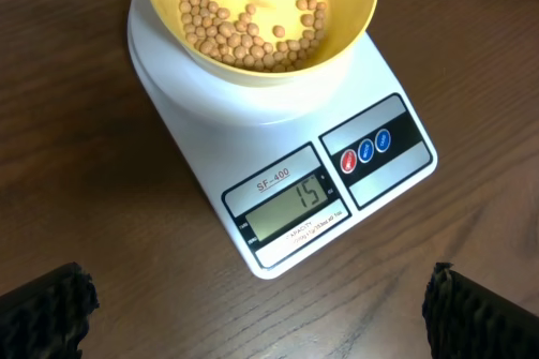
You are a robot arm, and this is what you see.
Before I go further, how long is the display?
About 5 centimeters.

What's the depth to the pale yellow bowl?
About 19 centimeters.

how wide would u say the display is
About 2 centimeters.

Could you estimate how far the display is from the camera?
About 22 centimeters.

